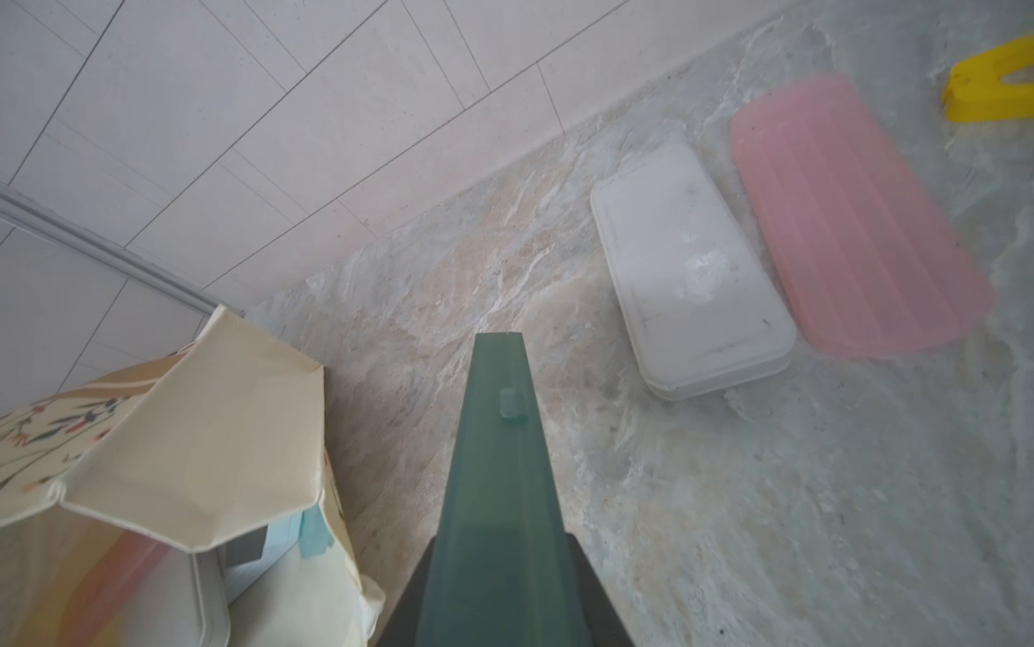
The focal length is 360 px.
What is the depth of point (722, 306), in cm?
24.0
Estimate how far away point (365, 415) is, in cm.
41.9
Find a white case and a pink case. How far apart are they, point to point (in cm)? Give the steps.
White case: pixel (688, 269), depth ≈ 26.2 cm
Pink case: pixel (855, 224), depth ≈ 24.0 cm
Gap across the image ≈ 10.2 cm
Depth gap = 26.2 - 24.0 = 2.2 cm
Total distance = sqrt(gap across the image^2 + depth gap^2) = sqrt(10.2^2 + 2.2^2) = 10.4 cm
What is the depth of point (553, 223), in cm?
39.0
